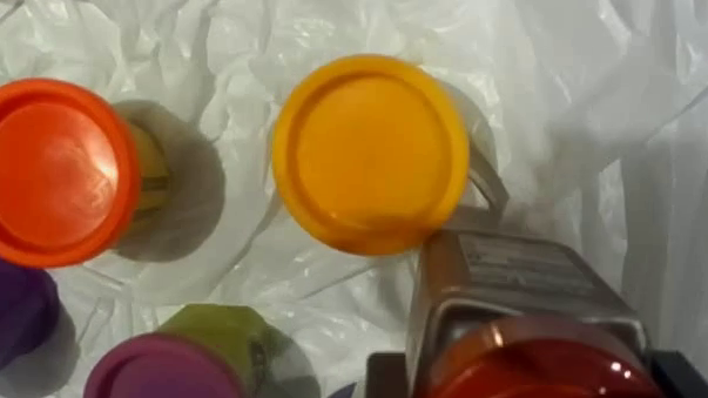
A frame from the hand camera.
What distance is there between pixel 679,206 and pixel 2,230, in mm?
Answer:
181
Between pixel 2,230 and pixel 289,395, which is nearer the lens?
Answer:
pixel 2,230
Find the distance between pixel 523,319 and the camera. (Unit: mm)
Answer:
149
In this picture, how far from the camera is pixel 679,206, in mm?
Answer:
224
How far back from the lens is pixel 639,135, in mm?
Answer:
221
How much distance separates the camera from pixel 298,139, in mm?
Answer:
226
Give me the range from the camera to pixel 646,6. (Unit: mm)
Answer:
215
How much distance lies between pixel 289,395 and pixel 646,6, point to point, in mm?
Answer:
171
